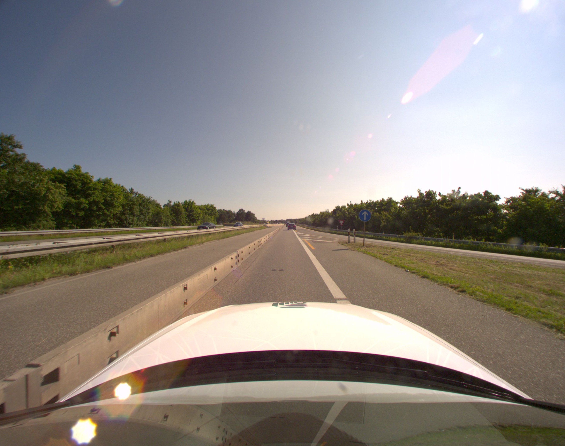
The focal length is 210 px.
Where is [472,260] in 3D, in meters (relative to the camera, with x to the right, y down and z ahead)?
(7.36, 1.53, 8.39)

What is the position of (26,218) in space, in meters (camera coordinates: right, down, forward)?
(-25.47, -0.35, 20.73)

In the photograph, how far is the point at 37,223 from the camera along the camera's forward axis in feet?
71.4

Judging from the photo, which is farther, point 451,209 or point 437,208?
point 437,208

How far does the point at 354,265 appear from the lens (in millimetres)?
7330

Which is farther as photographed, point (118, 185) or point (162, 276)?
point (118, 185)

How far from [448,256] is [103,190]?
3775 cm

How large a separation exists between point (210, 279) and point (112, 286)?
2577 mm

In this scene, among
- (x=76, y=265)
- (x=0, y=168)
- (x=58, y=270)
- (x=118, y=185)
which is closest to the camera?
(x=58, y=270)

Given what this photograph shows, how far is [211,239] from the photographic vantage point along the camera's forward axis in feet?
60.3

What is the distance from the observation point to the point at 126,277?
6118 mm

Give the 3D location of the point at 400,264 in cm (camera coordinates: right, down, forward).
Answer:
(389, 144, 722)

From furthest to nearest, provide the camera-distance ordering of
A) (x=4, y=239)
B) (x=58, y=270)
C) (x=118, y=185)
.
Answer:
(x=118, y=185)
(x=4, y=239)
(x=58, y=270)

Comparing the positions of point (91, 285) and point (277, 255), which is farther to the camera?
point (277, 255)

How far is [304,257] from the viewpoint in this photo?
9186mm

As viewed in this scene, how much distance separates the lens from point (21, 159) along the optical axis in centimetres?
1964

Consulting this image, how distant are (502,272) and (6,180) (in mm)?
33712

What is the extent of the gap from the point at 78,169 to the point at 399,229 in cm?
4211

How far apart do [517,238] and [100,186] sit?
148ft

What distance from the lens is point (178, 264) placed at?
7.97m

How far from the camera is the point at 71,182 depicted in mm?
25261

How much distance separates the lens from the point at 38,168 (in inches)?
888

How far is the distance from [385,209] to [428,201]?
710 cm
